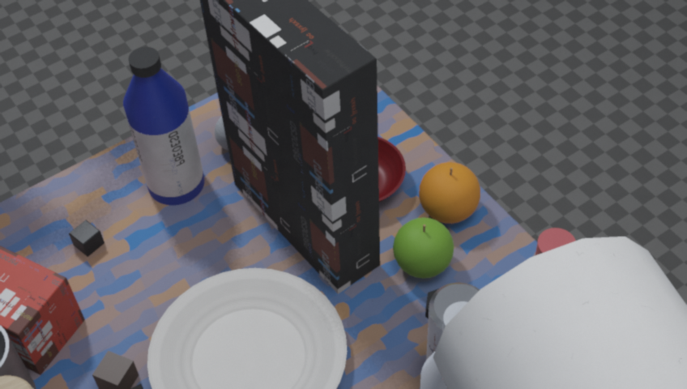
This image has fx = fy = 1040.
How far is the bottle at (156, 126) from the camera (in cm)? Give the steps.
True size ≈ 6.3 cm
Edge pixels: (131, 134), (190, 117)
Size in pixels = √((190 - 131)² + (134 - 117)²) = 61 px
Distance from the camera = focal length × true size / size in pixels = 1040 × 6.3 / 61 = 107.4 cm
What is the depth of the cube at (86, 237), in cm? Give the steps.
True size ≈ 3.2 cm
Edge pixels: (77, 226), (96, 249)
Size in pixels = √((96 - 77)² + (249 - 226)²) = 30 px
Distance from the camera = focal length × true size / size in pixels = 1040 × 3.2 / 30 = 110.9 cm
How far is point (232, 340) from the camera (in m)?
1.033
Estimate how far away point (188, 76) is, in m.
2.220
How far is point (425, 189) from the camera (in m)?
1.088
